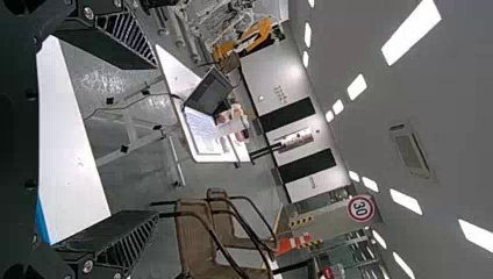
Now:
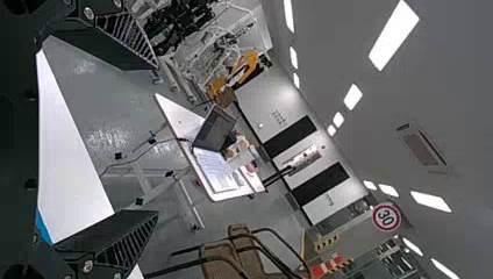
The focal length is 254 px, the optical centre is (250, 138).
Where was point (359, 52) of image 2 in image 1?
[373, 44]
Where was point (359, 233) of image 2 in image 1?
[333, 218]
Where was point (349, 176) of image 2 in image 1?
[336, 163]
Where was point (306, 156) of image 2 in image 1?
[299, 137]
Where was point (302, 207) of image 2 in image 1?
[285, 184]
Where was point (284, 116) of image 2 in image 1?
[285, 93]
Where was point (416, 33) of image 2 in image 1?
[435, 32]
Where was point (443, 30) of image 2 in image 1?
[461, 36]
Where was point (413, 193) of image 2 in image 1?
[392, 191]
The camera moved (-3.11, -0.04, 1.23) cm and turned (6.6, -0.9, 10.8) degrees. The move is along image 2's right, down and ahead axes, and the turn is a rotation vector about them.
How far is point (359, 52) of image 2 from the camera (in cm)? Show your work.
In image 1: (373, 44)
Lens distortion: small
With the camera's turn undone = (373, 44) rotated by (-6.6, 0.9, -10.8) degrees = (356, 55)
Disparity in x = 356 − 359 = -3 px, too small to triangulate
Estimated depth ≈ 388.6 cm
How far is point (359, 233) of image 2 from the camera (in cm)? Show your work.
In image 1: (333, 218)
Lens distortion: small
With the camera's turn undone = (333, 218) rotated by (-6.6, 0.9, -10.8) degrees = (358, 233)
Disparity in x = 358 − 359 = -1 px, too small to triangulate
Estimated depth ≈ 716.0 cm
